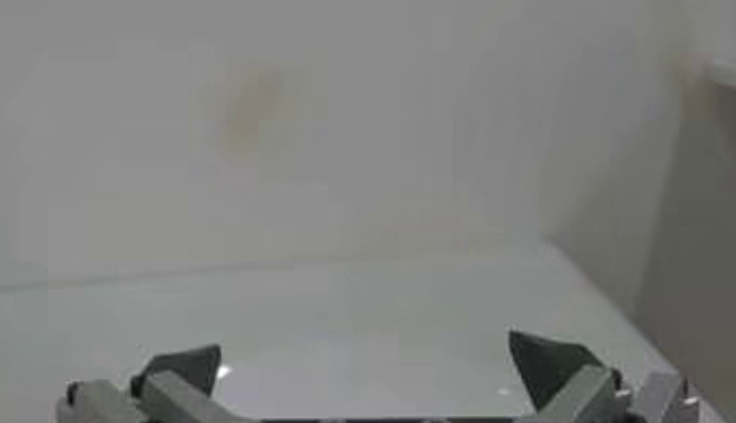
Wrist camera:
Input: As seen in the photo, which lies farther from the camera: the surface at (x=445, y=318) or the surface at (x=721, y=395)?
A) the surface at (x=721, y=395)
B) the surface at (x=445, y=318)
Output: A)
Input: Report the depth value at the surface at (x=253, y=207).
A) 1262 millimetres
B) 625 millimetres
C) 888 millimetres
D) 1794 millimetres
Output: B)
Input: For my depth test, please say which of the surface at (x=66, y=244) and the surface at (x=377, y=353) is the farther object.
A) the surface at (x=66, y=244)
B) the surface at (x=377, y=353)
Output: A)
Input: Calculate the distance from the surface at (x=253, y=207) to the surface at (x=445, y=318).
A) 278 millimetres
B) 194 millimetres
Output: B)
Input: Not the pixel distance, the real one: how far is the surface at (x=110, y=198) from the surface at (x=721, y=395)?
A) 622 millimetres
B) 418 millimetres
Output: A)
Input: How far away does the surface at (x=110, y=198) sit from the point where this was shot?
A) 287 millimetres
B) 606 millimetres
Output: B)
